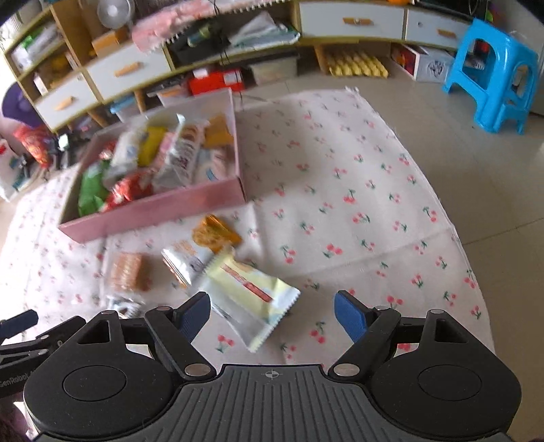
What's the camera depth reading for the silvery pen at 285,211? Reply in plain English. I don't see any silvery pen in this image.
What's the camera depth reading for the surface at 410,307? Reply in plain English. It's roughly 19.1 cm from the lens.
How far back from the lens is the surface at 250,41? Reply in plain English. 77.5 cm, roughly.
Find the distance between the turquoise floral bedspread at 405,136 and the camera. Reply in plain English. I don't see the turquoise floral bedspread anywhere in the frame.
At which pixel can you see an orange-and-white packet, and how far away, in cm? 190,262, 23.3 cm
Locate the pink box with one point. 160,211
